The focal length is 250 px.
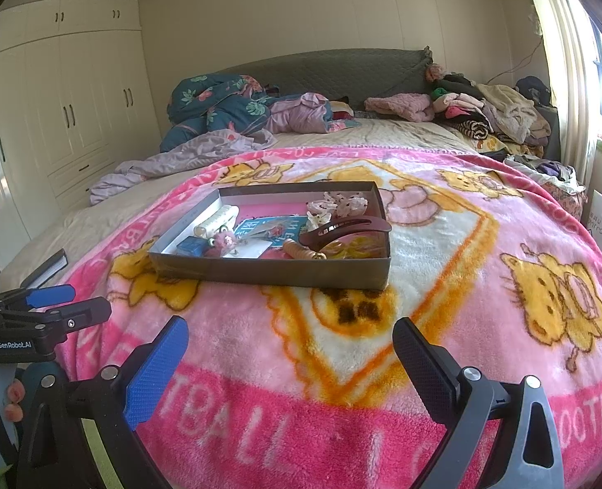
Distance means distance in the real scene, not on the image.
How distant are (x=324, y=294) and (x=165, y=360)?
196 mm

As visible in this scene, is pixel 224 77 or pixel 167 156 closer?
pixel 167 156

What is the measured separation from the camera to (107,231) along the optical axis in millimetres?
534

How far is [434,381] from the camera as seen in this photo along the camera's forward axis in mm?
67

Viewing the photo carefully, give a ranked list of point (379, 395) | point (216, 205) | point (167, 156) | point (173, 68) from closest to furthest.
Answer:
point (379, 395), point (216, 205), point (167, 156), point (173, 68)

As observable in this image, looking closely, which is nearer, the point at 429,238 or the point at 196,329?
the point at 196,329

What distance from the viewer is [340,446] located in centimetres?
13.7

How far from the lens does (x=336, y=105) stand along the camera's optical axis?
1726mm

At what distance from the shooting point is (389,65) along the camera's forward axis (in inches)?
62.17

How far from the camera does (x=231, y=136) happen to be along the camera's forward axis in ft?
3.50

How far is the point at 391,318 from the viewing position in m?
0.23

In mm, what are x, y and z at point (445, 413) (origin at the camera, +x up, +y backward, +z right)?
(-51, -55, 45)

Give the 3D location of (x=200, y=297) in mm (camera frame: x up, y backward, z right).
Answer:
(-62, -277, -118)

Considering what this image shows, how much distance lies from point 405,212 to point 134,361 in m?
0.41

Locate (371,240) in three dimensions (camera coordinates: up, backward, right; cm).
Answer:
(0.5, -29.5, 8.4)

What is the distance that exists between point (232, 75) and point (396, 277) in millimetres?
1659

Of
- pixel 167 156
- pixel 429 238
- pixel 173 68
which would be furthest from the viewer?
pixel 173 68

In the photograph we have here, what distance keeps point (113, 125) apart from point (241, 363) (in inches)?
108.91

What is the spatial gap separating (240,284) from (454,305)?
0.24m

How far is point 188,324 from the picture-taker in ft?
0.80

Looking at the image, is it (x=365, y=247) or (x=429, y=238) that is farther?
(x=429, y=238)

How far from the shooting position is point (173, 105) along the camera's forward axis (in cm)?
124.1

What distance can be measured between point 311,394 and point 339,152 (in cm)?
71.9
